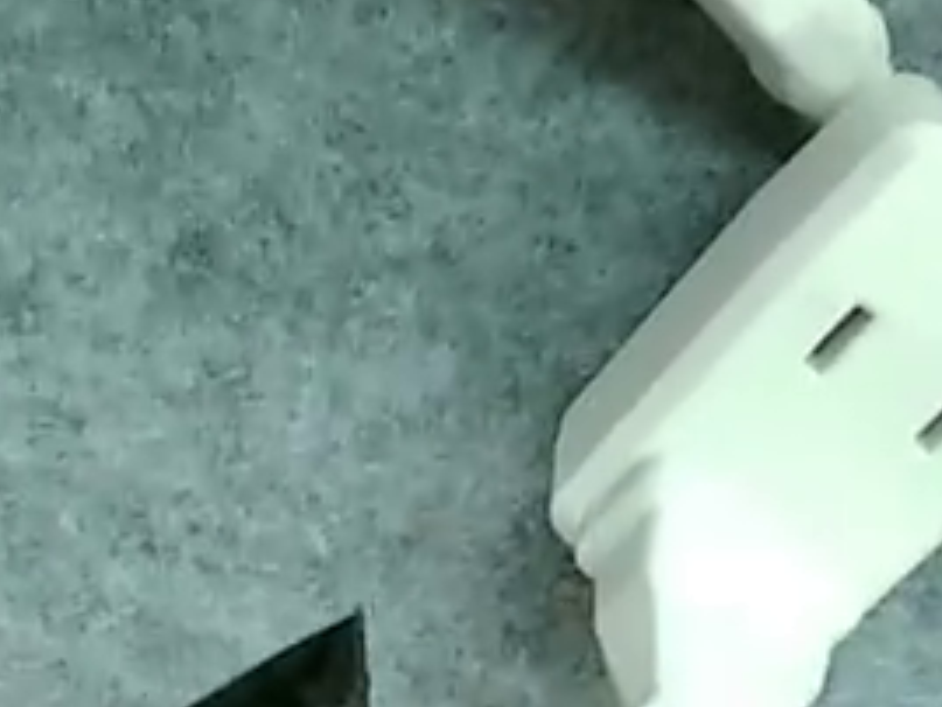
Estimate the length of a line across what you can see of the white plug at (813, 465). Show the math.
Real size ≈ 3.2 cm
Edge pixels: (634, 337), (933, 550)
Apparent size = √((933 - 634)² + (550 - 337)²) = 367 px
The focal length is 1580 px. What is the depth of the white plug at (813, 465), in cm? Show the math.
Depth = focal length × real size / apparent size = 1580 × 3.2 / 367 = 13.8 cm
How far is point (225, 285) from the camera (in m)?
0.149
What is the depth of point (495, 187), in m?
0.150
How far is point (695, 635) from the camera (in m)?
0.125
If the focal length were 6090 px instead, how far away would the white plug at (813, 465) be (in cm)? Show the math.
Depth = focal length × real size / apparent size = 6090 × 3.2 / 367 = 53.1 cm
